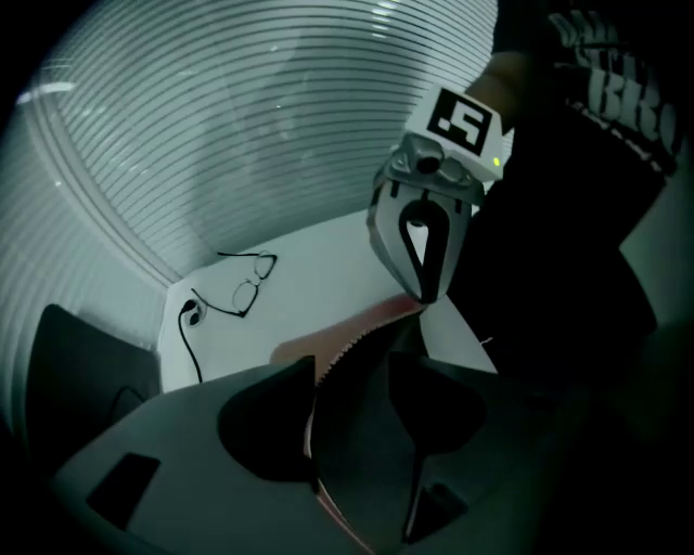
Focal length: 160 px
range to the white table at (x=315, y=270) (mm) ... 325
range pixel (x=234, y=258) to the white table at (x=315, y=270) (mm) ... 212
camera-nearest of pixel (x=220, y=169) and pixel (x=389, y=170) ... pixel (x=389, y=170)
